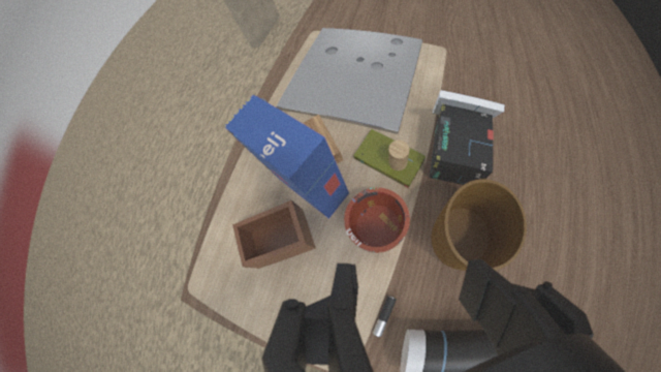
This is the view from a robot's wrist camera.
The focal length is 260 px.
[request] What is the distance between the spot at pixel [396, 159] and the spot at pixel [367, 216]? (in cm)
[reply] 7.1 cm
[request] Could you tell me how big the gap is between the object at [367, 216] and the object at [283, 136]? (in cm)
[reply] 1.8 cm
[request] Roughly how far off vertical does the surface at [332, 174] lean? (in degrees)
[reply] 0°
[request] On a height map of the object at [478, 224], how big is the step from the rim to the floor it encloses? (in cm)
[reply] 7.7 cm
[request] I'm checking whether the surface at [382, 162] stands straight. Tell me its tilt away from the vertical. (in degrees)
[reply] 89°
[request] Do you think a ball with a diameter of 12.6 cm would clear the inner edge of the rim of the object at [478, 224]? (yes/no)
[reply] no
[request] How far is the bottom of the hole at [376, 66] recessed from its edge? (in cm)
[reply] 0.4 cm
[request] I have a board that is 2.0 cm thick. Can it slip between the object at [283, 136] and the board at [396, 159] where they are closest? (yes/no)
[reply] yes
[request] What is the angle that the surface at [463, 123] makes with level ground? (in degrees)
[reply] 0°
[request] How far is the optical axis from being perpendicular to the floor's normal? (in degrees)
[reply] 67°
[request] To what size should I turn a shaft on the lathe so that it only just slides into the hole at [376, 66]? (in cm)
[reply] 1.9 cm
